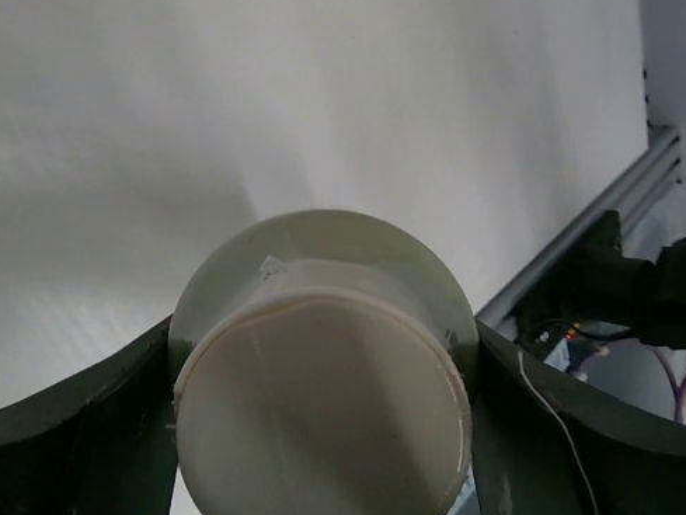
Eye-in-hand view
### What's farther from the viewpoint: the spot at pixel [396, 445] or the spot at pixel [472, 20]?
The spot at pixel [472, 20].

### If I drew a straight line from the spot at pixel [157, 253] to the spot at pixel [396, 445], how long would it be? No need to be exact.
Approx. 19 cm.

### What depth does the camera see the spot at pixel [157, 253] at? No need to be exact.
Approx. 25 cm.

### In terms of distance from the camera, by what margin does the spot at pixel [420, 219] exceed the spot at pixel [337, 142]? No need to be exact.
Approx. 6 cm.

